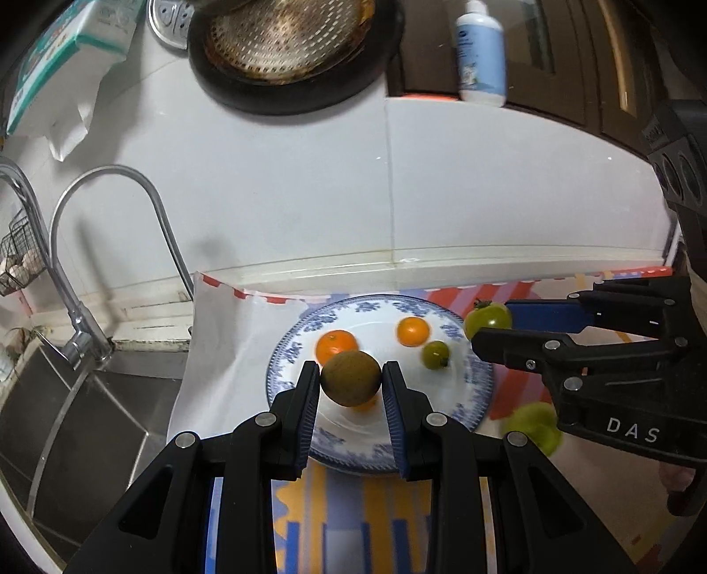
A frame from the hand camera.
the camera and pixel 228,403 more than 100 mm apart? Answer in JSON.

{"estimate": true}

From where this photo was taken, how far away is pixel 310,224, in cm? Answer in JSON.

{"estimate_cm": 31}

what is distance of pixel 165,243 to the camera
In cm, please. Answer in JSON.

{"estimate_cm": 31}

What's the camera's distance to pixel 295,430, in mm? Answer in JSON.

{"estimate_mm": 76}

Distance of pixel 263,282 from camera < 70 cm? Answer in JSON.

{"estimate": true}

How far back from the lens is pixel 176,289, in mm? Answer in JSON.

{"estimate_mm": 348}

